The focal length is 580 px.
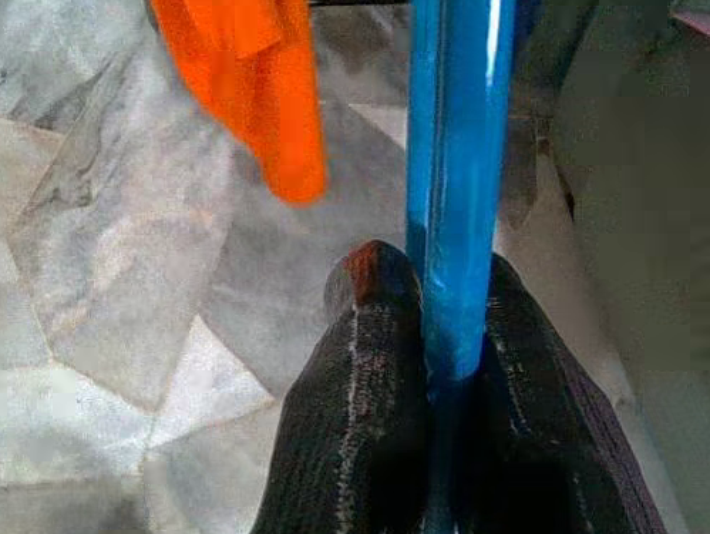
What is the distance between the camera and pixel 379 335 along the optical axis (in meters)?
0.07

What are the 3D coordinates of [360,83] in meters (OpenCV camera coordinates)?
(0.009, -0.320, 1.003)

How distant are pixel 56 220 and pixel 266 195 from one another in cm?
30.5

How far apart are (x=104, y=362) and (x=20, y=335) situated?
12.0cm

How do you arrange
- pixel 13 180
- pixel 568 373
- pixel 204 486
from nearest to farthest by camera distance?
1. pixel 568 373
2. pixel 204 486
3. pixel 13 180

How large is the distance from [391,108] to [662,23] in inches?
18.41

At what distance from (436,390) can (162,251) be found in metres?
0.83

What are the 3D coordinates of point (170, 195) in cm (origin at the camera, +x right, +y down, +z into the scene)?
(-28.0, -10.8, 88.2)

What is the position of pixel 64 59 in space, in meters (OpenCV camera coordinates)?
(-0.488, -0.349, 0.975)

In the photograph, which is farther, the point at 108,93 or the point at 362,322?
the point at 108,93

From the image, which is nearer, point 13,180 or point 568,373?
point 568,373

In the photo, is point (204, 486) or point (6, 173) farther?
point (6, 173)

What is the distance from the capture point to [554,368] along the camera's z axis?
2.48 inches

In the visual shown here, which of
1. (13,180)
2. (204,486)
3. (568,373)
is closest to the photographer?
(568,373)

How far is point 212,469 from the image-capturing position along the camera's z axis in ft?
2.39

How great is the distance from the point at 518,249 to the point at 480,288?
0.85 meters

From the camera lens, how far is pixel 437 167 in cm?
5.9

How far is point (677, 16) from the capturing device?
563 millimetres

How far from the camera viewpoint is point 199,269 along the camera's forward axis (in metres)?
0.83

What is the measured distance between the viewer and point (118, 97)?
0.95 m

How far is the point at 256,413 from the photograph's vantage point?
75.9 cm

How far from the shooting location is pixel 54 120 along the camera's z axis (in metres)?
0.92
